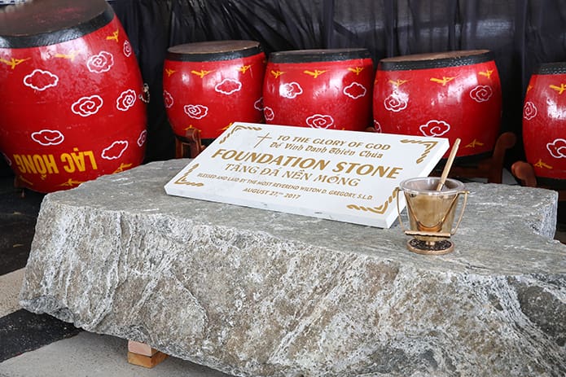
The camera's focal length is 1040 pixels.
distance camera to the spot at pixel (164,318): 285.1 centimeters
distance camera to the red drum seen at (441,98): 371.7 centimeters
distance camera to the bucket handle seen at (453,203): 253.2 centimeters
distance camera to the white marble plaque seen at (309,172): 292.5 centimeters
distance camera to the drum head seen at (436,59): 370.7 centimeters
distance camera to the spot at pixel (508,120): 409.1 centimeters
